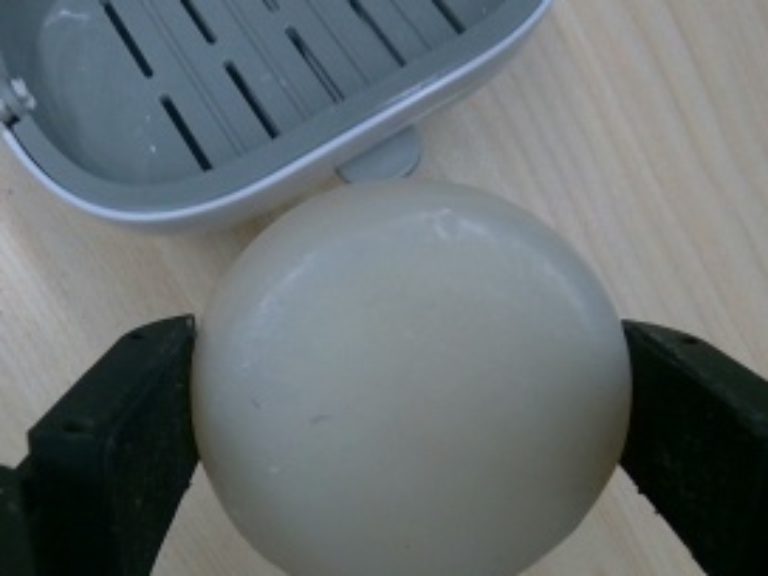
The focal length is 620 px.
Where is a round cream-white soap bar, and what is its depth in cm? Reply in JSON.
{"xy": [413, 388], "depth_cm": 7.6}
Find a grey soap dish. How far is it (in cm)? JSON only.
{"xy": [184, 97], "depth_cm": 14.7}
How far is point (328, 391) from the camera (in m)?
0.077
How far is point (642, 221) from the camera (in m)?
0.201
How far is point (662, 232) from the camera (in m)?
0.202
